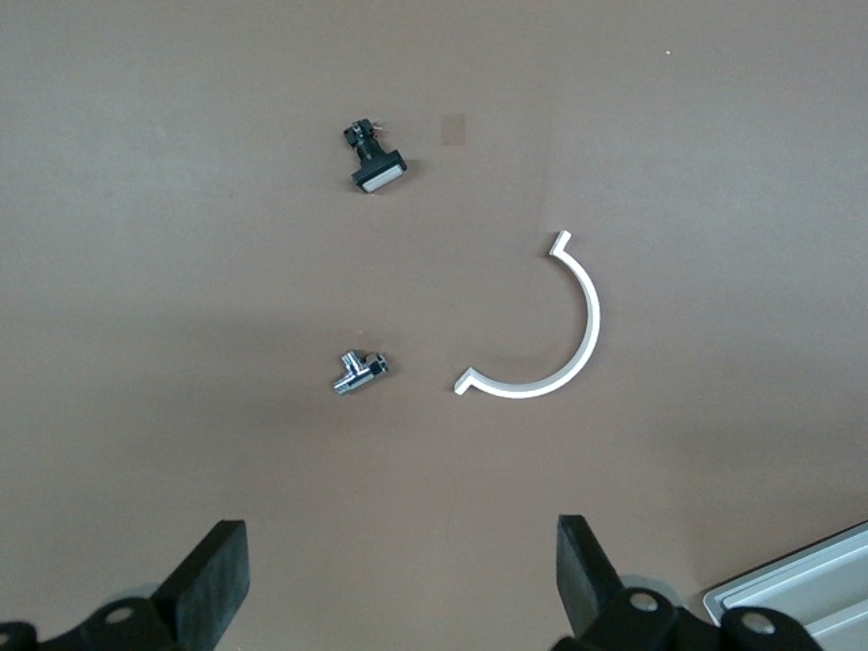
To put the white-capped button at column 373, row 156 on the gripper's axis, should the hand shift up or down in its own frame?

up

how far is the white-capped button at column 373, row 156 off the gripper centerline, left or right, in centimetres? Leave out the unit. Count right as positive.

-5.2

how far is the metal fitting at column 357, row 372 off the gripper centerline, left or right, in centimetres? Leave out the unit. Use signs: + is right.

-7.3

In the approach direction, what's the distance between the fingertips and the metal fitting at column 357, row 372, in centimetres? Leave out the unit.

37.4

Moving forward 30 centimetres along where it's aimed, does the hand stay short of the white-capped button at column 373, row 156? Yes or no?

yes

